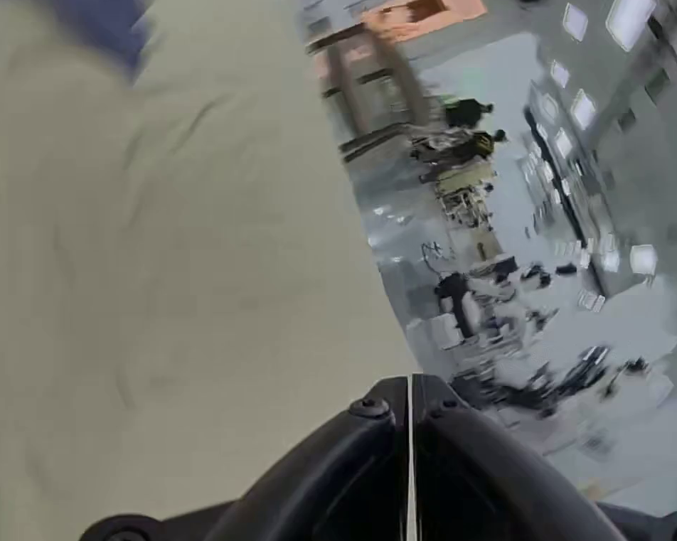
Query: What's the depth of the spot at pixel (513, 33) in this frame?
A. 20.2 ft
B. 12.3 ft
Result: A
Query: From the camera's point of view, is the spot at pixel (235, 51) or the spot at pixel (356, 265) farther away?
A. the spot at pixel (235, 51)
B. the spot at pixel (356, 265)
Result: B
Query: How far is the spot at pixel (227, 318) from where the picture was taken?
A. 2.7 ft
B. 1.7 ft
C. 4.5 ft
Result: B
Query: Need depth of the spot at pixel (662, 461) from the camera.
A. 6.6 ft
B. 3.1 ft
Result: A
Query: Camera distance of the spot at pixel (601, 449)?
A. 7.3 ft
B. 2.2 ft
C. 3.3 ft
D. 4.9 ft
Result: A
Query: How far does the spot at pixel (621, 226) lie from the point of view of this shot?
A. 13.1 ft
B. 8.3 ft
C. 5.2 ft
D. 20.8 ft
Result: D
